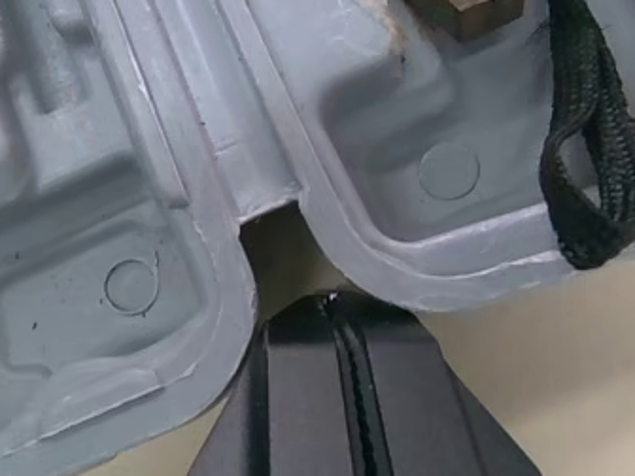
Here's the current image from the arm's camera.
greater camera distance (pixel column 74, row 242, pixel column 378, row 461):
Pixel column 74, row 242.
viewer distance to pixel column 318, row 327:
81 mm.
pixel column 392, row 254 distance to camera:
84 mm.
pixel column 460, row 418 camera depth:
71 mm.
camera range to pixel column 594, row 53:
86 mm.
